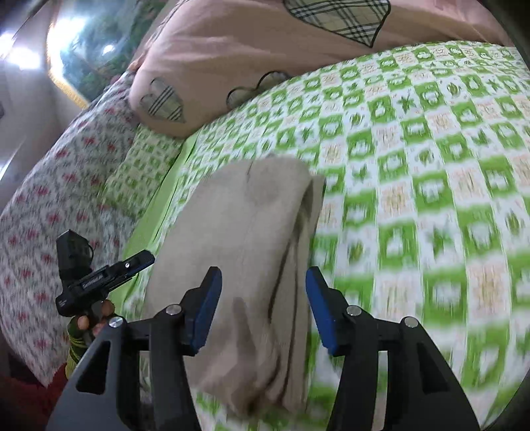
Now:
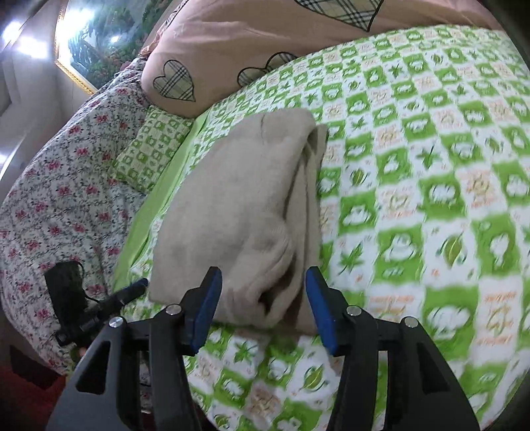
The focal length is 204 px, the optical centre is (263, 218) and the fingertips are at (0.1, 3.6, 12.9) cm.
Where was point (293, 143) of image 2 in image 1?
[284, 211]
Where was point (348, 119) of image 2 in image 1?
[349, 167]
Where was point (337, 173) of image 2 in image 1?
[333, 243]
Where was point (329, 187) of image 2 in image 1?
[322, 260]
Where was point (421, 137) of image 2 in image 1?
[434, 208]
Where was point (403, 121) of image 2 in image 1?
[414, 180]
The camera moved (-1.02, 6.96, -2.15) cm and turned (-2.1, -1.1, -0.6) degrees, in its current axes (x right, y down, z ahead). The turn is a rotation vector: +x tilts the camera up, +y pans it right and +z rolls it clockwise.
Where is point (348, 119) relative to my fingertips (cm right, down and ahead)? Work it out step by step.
Same point in image 1: (349, 167)
Lens distortion: too large to triangulate
Estimated depth ~ 24.6 cm
Right of the camera ~ 12.1 cm
Down from the camera ~ -13.9 cm
Offset = (right, down, depth) - fingertips = (12.1, -13.9, 24.6) - (0.1, 3.6, 12.9) = (12.0, -17.5, 11.7) cm
Between the fingers? no
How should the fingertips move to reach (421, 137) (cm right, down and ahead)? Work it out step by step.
Same point in image 1: (434, 208)
Lens distortion: too large to triangulate
Estimated depth ~ 14.7 cm
Right of the camera ~ 15.9 cm
Down from the camera ~ -8.1 cm
Offset = (right, down, depth) - fingertips = (15.9, -8.1, 14.7) - (0.1, 3.6, 12.9) = (15.8, -11.7, 1.8) cm
Between the fingers? no
